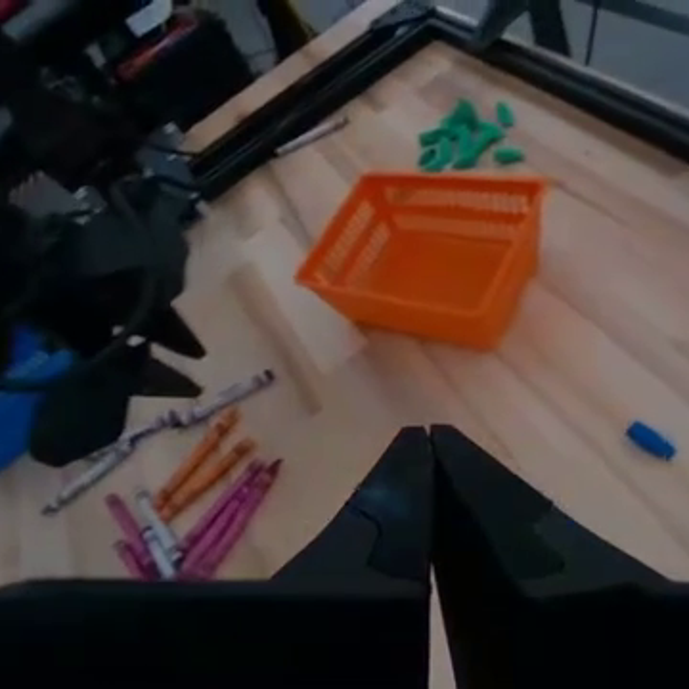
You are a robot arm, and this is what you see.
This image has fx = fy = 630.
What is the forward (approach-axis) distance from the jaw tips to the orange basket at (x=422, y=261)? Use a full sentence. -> The forward offset of the orange basket at (x=422, y=261) from the gripper's fingertips along the gripper's pointing direction is 374 mm.
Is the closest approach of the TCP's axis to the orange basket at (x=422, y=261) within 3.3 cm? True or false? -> False
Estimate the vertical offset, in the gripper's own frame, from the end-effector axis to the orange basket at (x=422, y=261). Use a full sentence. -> The gripper's vertical error to the orange basket at (x=422, y=261), expressed in its own frame, is 50 mm down.
